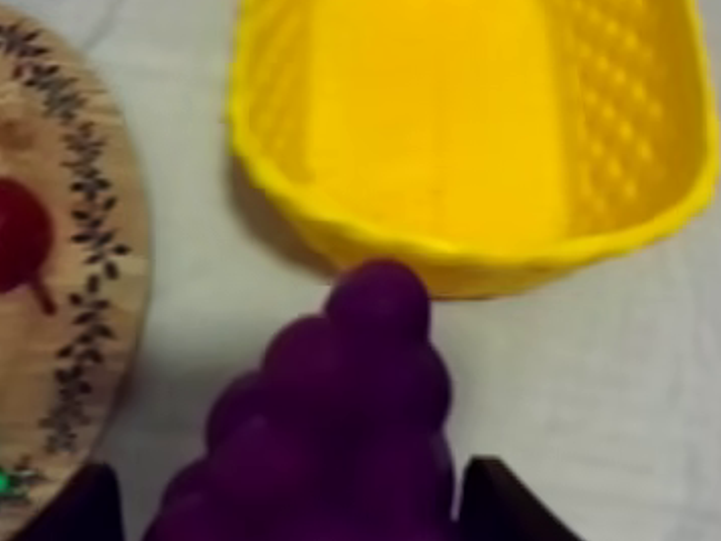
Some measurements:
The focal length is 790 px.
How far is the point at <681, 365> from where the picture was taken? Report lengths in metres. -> 0.354 metres
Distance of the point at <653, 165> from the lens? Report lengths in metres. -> 0.308 metres
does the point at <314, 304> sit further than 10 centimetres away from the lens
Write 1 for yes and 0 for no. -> 1
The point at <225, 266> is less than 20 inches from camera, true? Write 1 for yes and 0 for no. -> 1
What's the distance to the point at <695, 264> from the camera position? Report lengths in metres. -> 0.371 metres
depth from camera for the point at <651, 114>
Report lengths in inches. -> 12.4 inches
